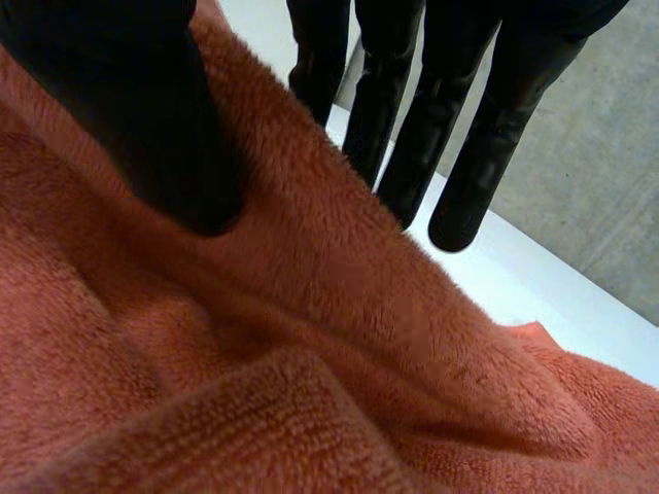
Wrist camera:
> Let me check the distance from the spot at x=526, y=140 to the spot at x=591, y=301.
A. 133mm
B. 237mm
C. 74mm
B
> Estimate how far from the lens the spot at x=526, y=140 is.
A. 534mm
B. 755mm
A
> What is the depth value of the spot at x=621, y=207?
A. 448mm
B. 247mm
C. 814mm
A
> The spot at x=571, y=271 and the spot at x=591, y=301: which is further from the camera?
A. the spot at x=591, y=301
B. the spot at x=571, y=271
B
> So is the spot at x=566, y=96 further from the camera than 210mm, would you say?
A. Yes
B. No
A
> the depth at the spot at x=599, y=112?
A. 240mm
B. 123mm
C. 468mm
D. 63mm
C
